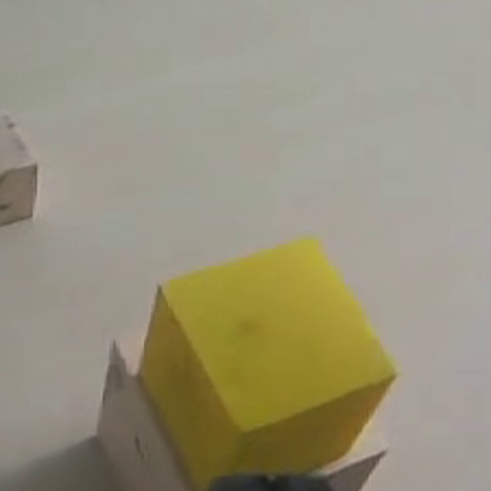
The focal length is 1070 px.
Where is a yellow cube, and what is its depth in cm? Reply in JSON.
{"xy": [267, 372], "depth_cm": 34.1}
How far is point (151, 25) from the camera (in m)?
0.634
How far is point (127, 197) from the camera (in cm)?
55.4
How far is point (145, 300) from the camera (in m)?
0.518
